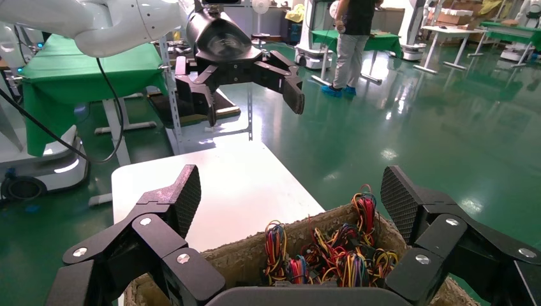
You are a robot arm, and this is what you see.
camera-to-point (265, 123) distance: 2.56 m.
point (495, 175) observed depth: 1.98 m.
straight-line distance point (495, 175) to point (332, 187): 1.21 m.
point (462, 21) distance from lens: 4.24 m.
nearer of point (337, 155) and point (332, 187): Point (332, 187).
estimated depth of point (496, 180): 1.93 m.
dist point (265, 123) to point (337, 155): 0.76 m.
